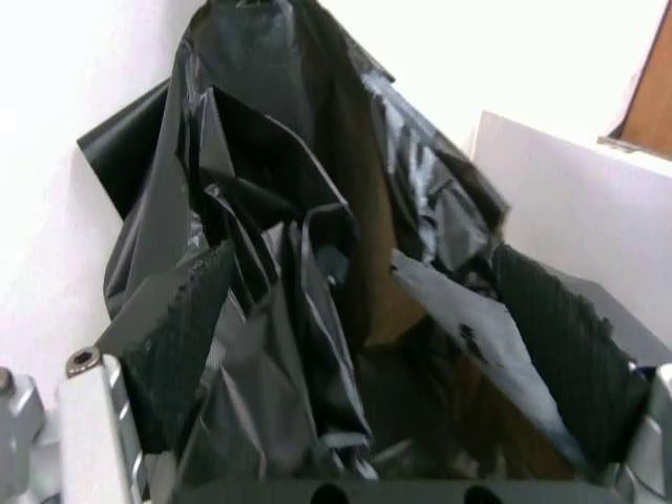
- the spot at x=536, y=215 distance from viewpoint (mm): 490
- distance between the spot at x=511, y=142 and the spot at x=17, y=144 (mm): 536
- the spot at x=646, y=274 depth from viewpoint (mm): 407
- farther from camera (the spot at x=525, y=195 vs the spot at x=623, y=229): spot at x=525, y=195
- the spot at x=17, y=144 depth from viewpoint (mm): 216
- distance camera to the spot at x=511, y=142 (mm): 487
- the spot at x=540, y=159 depth value (mm): 464
- est. distance the spot at x=623, y=229 to the spot at x=646, y=274 (mm): 47
